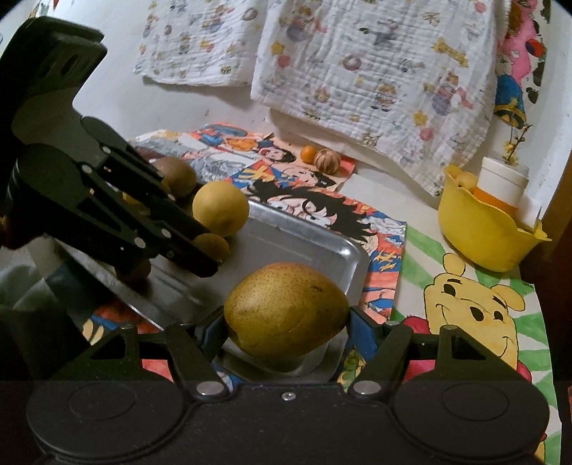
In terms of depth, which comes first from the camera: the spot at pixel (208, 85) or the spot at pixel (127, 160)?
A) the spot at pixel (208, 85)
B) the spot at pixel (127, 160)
B) the spot at pixel (127, 160)
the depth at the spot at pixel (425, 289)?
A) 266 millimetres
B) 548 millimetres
A) 266 millimetres
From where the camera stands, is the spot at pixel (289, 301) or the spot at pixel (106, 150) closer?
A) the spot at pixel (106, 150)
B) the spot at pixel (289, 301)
B) the spot at pixel (289, 301)
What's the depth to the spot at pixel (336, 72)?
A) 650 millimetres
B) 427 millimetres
B) 427 millimetres
